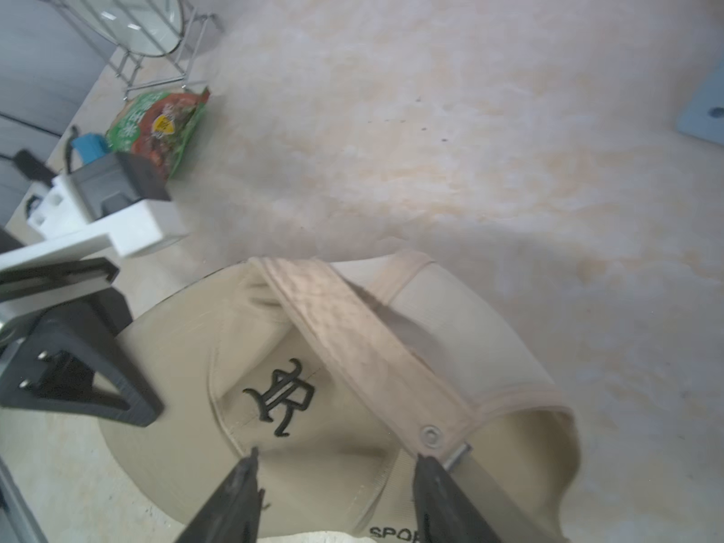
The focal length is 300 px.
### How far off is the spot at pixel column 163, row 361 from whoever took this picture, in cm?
Estimated at 16.7 cm.

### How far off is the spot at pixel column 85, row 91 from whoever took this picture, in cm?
Estimated at 51.8 cm.

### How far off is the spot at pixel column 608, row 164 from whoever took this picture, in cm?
Estimated at 23.0 cm.

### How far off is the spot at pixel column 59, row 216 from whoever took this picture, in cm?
Estimated at 14.7 cm.

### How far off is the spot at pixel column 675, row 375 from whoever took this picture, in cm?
Estimated at 18.3 cm.

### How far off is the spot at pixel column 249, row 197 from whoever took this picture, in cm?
Estimated at 31.9 cm.

